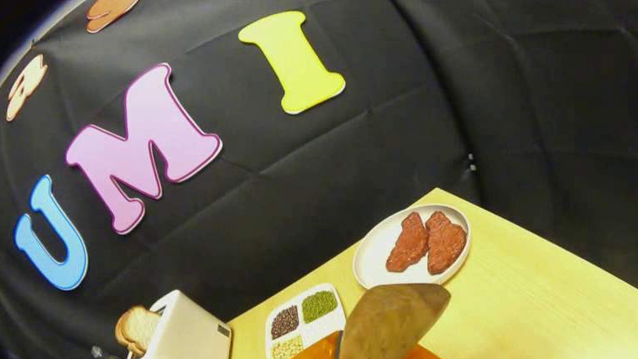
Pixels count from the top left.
<question>What's the distance from my viewpoint to the spot at (509, 69)? Give it in centimetres.</question>
<answer>50.4 cm</answer>
<question>Is the spot at (469, 76) less than 50 cm from the camera?</question>
<answer>no</answer>
<question>Depth to the spot at (324, 79), please. Give it in centimetres.</question>
<answer>60.7 cm</answer>
<question>I want to know how far the spot at (158, 72) is from the camera. Give it in centimetres.</question>
<answer>50.7 cm</answer>
<question>Along the viewing direction, how far away is the spot at (384, 59)? Give it in centimetres.</question>
<answer>63.7 cm</answer>
